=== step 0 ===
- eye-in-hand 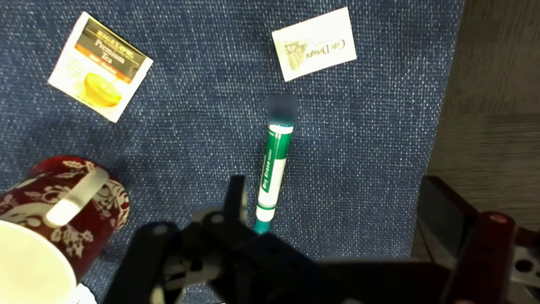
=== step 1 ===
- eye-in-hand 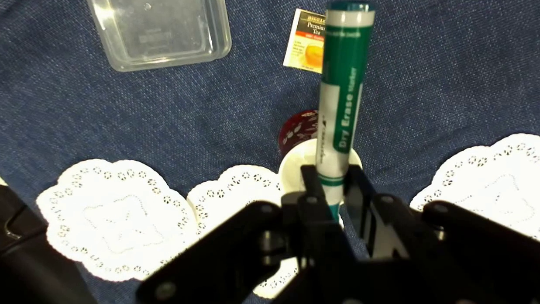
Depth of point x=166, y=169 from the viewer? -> ~18.0 inches
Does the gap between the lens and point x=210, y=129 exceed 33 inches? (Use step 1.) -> no
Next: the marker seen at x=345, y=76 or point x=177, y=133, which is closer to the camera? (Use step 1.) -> the marker seen at x=345, y=76
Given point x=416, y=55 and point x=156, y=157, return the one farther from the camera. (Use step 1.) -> point x=156, y=157
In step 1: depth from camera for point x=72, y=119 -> ~16.6 inches
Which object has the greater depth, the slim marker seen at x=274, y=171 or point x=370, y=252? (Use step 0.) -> point x=370, y=252
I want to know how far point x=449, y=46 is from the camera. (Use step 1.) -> ~14.8 inches
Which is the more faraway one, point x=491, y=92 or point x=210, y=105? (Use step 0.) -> point x=491, y=92
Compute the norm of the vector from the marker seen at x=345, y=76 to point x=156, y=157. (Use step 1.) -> ~14.7 inches
